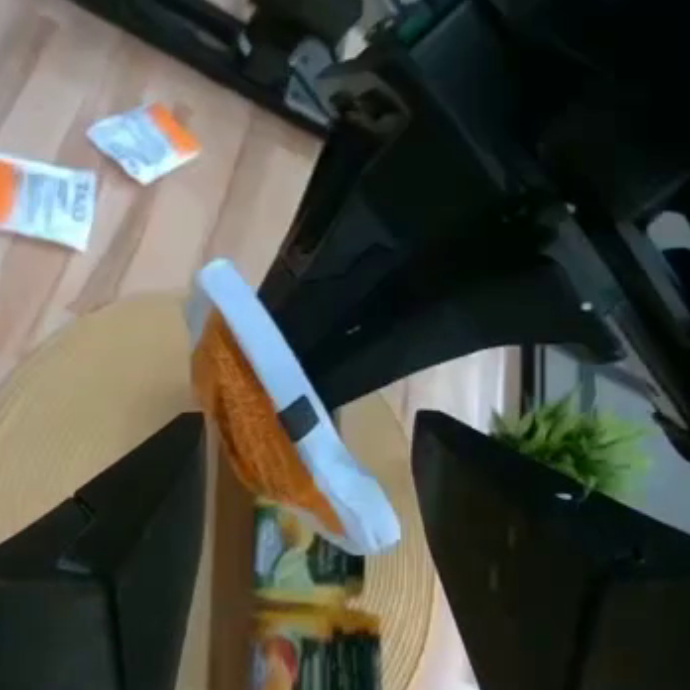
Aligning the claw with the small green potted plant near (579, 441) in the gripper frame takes 22 cm right and 18 cm down.
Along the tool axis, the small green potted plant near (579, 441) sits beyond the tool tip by 32 cm.
